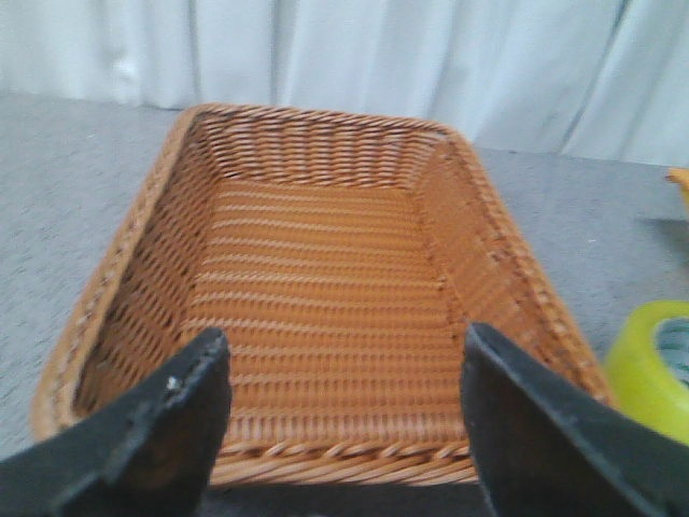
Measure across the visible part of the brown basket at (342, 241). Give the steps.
Physical span ≈ 24.4 cm
Edge pixels: (89, 285), (570, 318)
Apparent span = √((570 - 89)² + (318 - 285)²) = 482 px
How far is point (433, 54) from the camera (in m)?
0.573
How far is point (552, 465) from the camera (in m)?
0.073
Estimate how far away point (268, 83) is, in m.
0.582
